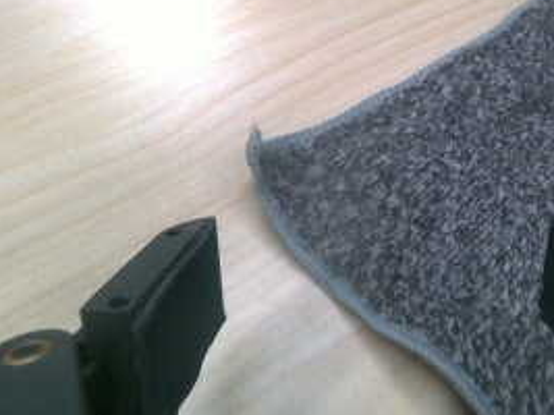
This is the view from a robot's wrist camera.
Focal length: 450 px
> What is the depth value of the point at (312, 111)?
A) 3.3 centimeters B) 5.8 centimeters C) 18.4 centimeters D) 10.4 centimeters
C) 18.4 centimeters
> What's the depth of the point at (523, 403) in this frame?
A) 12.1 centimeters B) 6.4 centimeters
A) 12.1 centimeters
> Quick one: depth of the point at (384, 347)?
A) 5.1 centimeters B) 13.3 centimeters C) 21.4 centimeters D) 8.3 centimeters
B) 13.3 centimeters
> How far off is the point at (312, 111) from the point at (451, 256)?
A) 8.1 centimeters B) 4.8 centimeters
A) 8.1 centimeters
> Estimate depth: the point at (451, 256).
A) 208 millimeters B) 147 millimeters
B) 147 millimeters
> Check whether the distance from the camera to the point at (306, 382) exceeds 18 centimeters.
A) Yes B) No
B) No
